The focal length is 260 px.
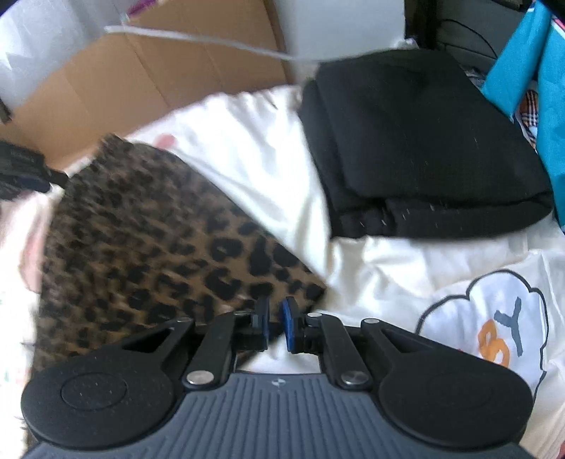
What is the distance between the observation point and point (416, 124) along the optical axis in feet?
0.671

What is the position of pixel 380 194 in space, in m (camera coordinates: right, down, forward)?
(0.075, -0.034, 0.187)

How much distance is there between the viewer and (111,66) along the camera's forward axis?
316 millimetres

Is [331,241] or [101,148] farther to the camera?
[101,148]

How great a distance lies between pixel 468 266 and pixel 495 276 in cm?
2.8

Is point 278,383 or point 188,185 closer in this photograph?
point 278,383

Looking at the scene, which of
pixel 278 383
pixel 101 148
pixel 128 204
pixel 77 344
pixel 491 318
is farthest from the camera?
pixel 101 148

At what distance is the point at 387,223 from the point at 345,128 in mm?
97

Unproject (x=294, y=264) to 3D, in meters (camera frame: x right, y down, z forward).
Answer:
(0.009, 0.018, 0.186)

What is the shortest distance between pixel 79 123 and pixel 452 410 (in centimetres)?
69.6

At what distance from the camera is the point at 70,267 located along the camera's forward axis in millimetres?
221

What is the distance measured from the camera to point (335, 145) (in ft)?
0.733

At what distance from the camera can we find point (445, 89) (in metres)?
0.226

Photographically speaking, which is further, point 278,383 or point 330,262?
point 330,262

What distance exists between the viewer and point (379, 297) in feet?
0.577

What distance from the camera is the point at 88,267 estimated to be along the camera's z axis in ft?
0.715

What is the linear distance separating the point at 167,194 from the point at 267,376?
0.231m

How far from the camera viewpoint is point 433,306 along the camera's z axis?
158mm

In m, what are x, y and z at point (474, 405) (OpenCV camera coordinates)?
(0.043, 0.037, 0.037)

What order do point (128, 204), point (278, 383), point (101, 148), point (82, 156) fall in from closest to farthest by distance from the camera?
point (278, 383), point (128, 204), point (101, 148), point (82, 156)

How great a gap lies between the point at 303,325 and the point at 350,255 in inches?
4.34

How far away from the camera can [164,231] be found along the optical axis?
0.222 meters

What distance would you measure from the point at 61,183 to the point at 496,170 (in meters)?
0.459
